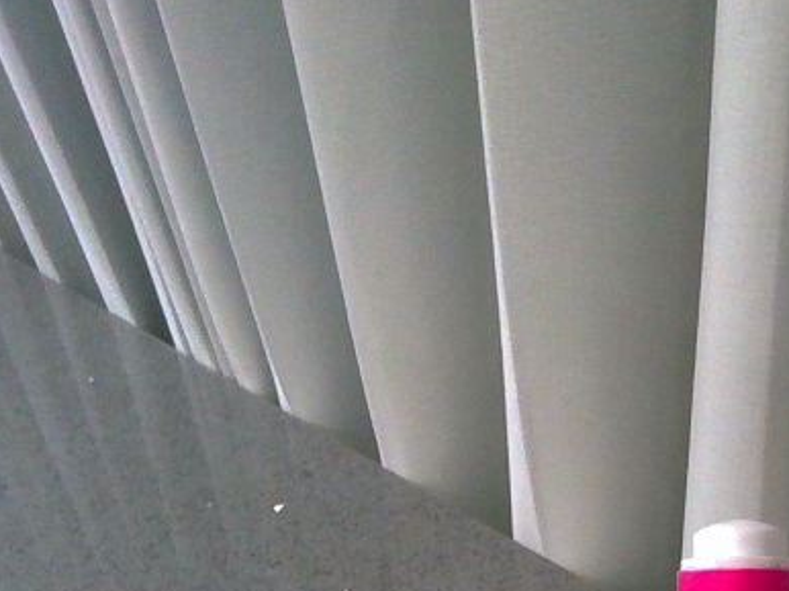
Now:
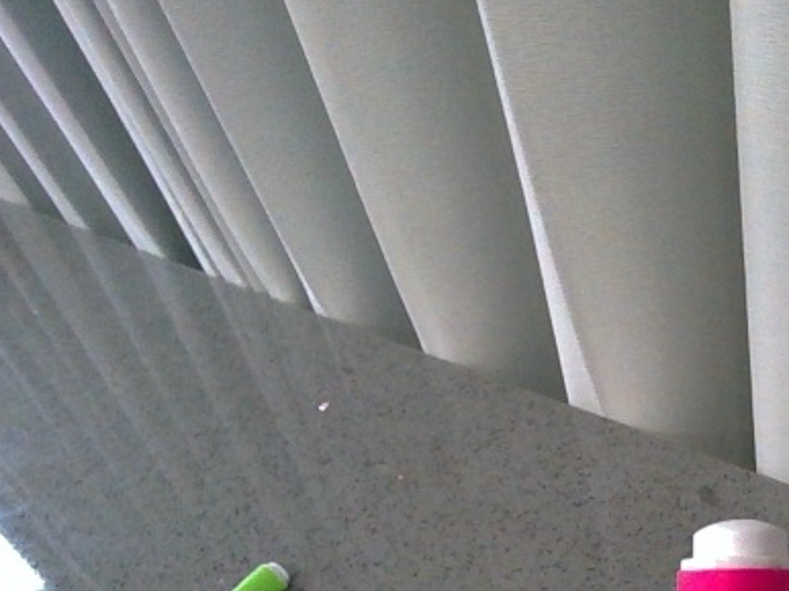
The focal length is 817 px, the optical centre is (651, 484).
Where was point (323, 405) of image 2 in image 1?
[278, 506]
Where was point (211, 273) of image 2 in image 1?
[182, 350]
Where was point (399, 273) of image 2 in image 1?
[373, 396]
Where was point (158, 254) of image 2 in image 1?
[130, 321]
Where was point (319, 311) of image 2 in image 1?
[285, 408]
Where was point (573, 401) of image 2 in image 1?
[517, 537]
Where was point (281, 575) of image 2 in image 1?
out of view
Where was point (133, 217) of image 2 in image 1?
[112, 284]
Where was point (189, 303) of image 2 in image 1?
[155, 378]
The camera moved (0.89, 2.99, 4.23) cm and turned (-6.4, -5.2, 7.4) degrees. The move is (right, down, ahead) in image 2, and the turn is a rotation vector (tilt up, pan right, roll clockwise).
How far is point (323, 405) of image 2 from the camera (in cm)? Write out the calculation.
Match in image 1: (278, 506)
Lens distortion: small
Without the rotation = (278, 506) rotated by (6.4, 5.2, -7.4) degrees = (364, 457)
Disparity in y = 457 - 405 = 52 px
Pixels from centre = 457 - 484 = -27 px
Depth = (focal length · move down - pixels from centre · move ahead) / disparity = (817 · 2.99 - (-27) · 4.23) / 52 = (2442.83 - (-114.21)) / 52 = 2557.04 / 52 = 49.2 cm
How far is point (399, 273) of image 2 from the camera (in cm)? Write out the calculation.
Match in image 1: (373, 396)
Lens distortion: small
Without the rotation = (373, 396) rotated by (6.4, 5.2, -7.4) degrees = (435, 338)
Disparity in y = 338 - 273 = 65 px
Pixels from centre = 338 - 484 = -146 px
Depth = (focal length · move down - pixels from centre · move ahead) / disparity = (817 · 2.99 - (-146) · 4.23) / 65 = (2442.83 - (-617.58)) / 65 = 3060.41 / 65 = 47.1 cm
